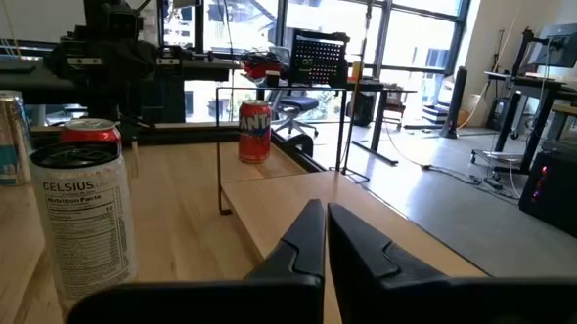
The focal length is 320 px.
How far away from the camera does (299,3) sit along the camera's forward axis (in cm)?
374.4

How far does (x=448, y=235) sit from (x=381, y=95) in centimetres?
183.4

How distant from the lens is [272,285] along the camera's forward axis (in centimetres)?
3.6

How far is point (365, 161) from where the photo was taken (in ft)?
10.800

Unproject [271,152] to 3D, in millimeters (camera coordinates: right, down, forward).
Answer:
(-38, -21, 729)

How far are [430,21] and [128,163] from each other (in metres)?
5.126

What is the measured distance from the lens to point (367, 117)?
4.004m

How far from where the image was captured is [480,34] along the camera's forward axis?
15.124ft

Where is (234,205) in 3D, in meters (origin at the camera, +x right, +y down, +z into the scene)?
(-0.068, 0.055, 0.402)

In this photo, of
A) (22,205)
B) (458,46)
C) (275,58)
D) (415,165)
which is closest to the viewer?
(22,205)

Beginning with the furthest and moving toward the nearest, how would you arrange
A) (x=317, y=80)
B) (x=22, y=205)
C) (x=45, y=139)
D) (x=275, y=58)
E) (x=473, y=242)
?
(x=275, y=58)
(x=317, y=80)
(x=473, y=242)
(x=45, y=139)
(x=22, y=205)

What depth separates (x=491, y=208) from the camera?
246.4 cm

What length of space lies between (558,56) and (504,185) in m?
1.207

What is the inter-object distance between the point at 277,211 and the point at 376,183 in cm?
249.6

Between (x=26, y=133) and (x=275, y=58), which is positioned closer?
(x=26, y=133)

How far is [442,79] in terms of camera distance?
5009 mm

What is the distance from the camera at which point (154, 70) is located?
51.6 centimetres

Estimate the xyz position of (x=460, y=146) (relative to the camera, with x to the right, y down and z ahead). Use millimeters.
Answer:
(2222, -195, 3993)

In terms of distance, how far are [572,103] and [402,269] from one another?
3.433 metres

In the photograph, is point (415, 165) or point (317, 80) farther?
point (415, 165)

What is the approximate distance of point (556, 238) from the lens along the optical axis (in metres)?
2.083

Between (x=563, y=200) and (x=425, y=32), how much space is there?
3.309 metres

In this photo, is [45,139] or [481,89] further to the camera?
[481,89]
